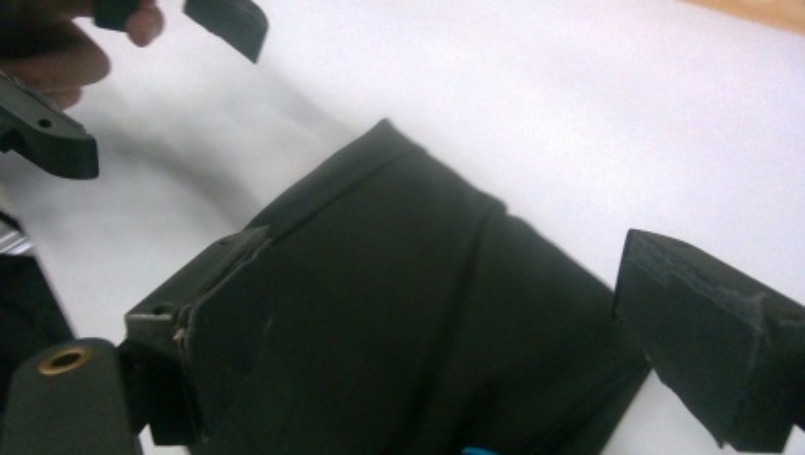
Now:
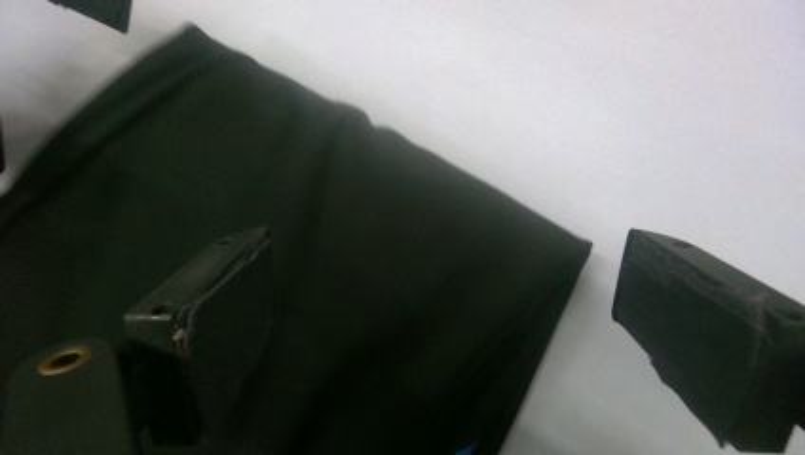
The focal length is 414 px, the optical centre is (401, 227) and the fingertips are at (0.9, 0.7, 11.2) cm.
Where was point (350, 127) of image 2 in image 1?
[497, 213]
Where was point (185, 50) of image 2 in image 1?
[377, 140]
